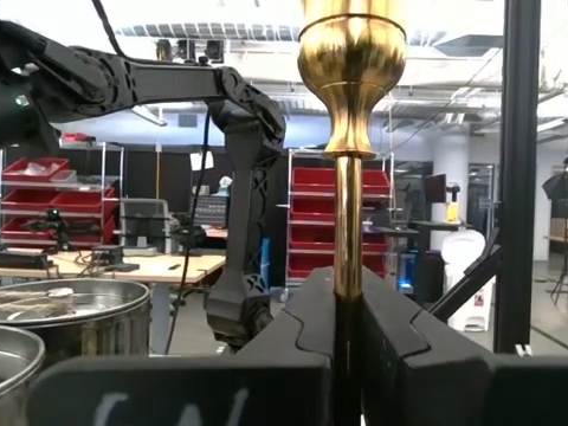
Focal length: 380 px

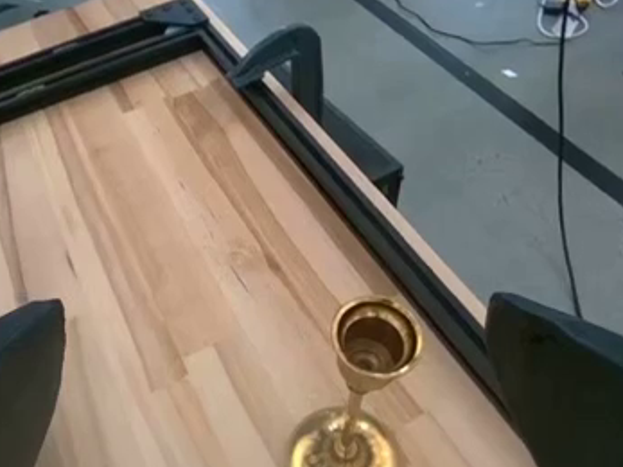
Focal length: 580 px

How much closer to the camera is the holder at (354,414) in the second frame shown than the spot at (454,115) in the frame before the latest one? 4.3 m
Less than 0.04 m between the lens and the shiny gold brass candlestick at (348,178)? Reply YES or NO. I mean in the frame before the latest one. NO
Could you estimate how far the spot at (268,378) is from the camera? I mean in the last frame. about 0.4 m
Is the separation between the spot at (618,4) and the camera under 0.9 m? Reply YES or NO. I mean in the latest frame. NO
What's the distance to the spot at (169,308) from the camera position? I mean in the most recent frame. about 0.4 m
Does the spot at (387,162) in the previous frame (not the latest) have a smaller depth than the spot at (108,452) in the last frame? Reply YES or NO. NO
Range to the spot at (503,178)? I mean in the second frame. about 1.7 m
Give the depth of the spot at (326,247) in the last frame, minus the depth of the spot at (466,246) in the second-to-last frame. -3.1 m
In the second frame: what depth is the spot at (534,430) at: about 0.1 m
